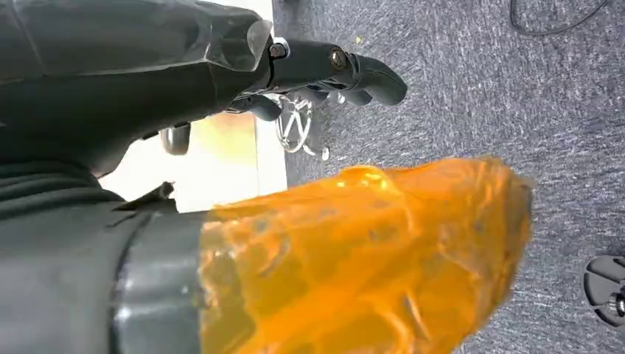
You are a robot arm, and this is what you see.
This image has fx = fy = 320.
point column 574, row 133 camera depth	0.413 m
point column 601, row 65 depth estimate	0.388 m
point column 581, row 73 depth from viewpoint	0.404 m
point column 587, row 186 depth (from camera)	0.403 m
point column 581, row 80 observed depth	0.405 m
